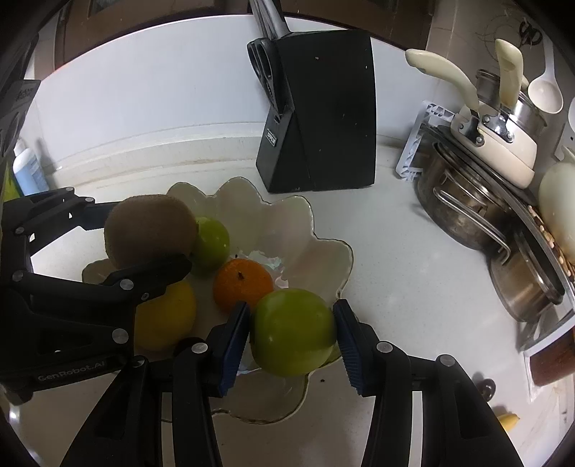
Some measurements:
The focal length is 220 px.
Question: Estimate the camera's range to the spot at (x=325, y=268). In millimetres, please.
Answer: Maybe 160 millimetres.

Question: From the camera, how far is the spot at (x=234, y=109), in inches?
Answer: Close to 11.2 inches.

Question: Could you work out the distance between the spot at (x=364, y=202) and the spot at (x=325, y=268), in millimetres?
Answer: About 190 millimetres.

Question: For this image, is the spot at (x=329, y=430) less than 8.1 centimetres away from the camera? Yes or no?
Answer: No

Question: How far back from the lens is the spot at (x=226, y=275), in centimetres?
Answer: I'd estimate 15.2 centimetres.

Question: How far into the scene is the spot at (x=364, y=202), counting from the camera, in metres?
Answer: It's about 0.310 metres away.

